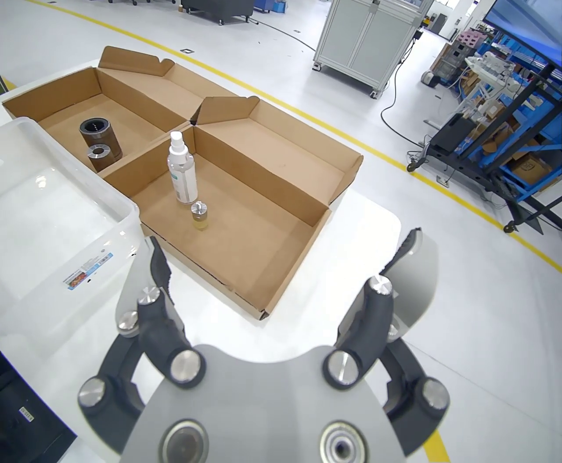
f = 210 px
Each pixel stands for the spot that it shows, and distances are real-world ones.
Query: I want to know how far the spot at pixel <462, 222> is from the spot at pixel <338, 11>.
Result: 7.1 ft.
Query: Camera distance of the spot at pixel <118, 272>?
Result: 1.0 ft.
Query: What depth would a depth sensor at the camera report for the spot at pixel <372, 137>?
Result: 5.9 ft.
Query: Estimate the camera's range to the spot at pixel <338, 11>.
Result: 6.0 ft.
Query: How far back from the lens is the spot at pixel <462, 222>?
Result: 4.8 ft.
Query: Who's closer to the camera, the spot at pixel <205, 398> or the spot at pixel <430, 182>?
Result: The spot at pixel <205, 398>.
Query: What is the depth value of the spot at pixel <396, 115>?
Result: 7.0 ft.
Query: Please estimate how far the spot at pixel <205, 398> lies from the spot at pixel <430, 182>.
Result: 6.7 ft.
